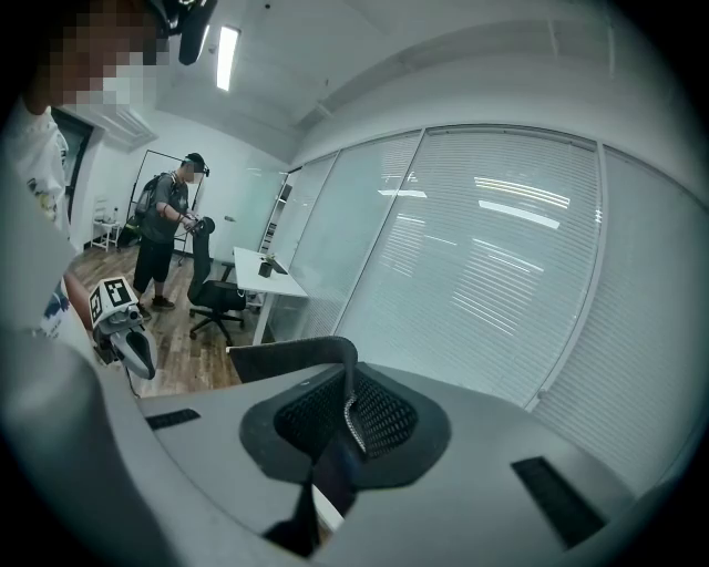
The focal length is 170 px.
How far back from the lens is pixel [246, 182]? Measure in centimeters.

About 289.5 centimeters

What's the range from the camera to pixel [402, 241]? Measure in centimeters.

About 96.7 centimeters

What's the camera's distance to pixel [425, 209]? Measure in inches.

About 35.2 inches

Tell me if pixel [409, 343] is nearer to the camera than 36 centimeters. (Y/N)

N

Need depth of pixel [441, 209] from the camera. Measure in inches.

About 32.5 inches

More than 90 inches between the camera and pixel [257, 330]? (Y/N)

N

